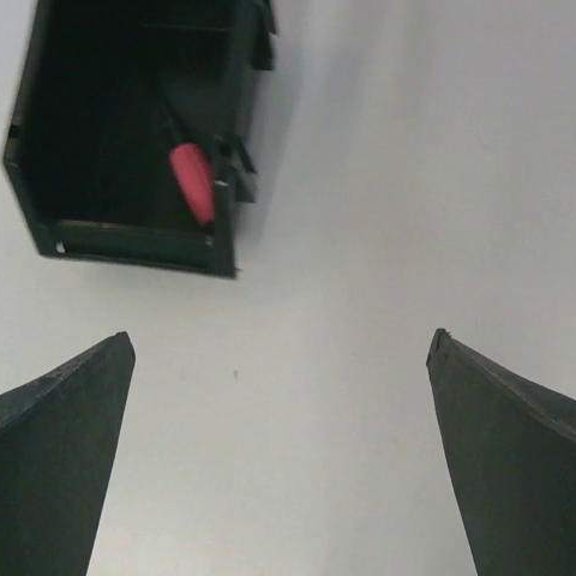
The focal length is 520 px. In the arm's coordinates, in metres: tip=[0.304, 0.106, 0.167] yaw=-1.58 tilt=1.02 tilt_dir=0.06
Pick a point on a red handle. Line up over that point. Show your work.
Red handle: pixel (191, 183)
Spot straight below the gripper: (312, 350)
Error right in the image ≈ -0.067 m
Error up in the image ≈ 0.093 m
Image right, in the arm's axes = (cos(yaw), sin(yaw)) = (cos(-1.58), sin(-1.58)) = (-0.009, -1.000)
Image up, in the arm's axes = (-sin(yaw), cos(yaw)) = (1.000, -0.009)
Move = error right * image right + error up * image up = -0.067 * (-0.009, -1.000) + 0.093 * (1.000, -0.009) = (0.094, 0.066) m
New position = tip + move = (0.304, 0.106) + (0.094, 0.066) = (0.398, 0.172) m
Distance to move = sqrt(0.094^2 + 0.066^2) = 0.115 m
Already lined up (within 0.02 m)? 0.115 >= 0.02, so no
